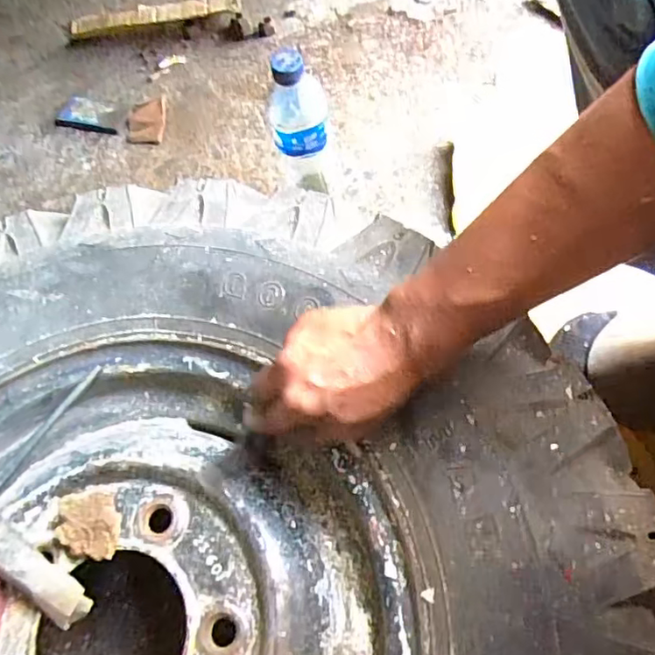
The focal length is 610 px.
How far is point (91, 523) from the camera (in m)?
0.46
